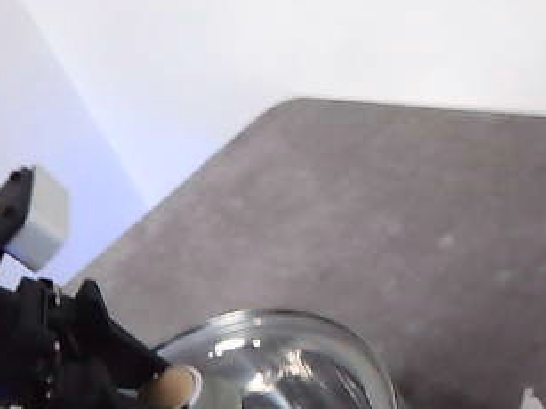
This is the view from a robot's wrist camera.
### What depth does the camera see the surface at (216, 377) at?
around 50.1 centimetres

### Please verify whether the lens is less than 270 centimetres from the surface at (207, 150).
yes

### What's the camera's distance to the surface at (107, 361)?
around 45.4 centimetres

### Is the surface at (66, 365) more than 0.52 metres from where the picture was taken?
no

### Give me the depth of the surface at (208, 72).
around 123.6 centimetres

